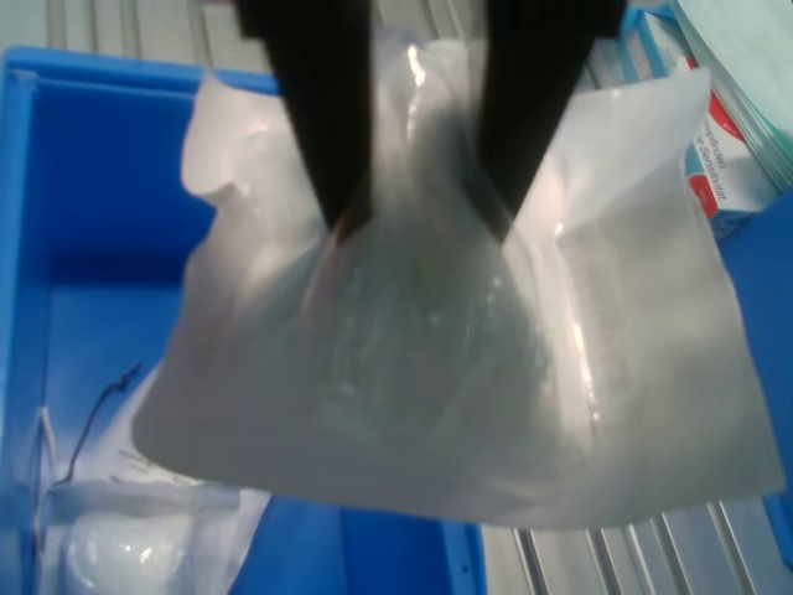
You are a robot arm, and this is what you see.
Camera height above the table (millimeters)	347
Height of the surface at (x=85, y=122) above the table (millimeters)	102
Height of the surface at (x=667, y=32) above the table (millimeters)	68
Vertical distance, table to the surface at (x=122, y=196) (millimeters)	55
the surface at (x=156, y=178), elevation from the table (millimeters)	70
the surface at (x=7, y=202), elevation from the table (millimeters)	117
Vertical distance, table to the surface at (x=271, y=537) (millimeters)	0
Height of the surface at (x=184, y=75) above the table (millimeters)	126
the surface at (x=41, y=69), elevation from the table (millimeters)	122
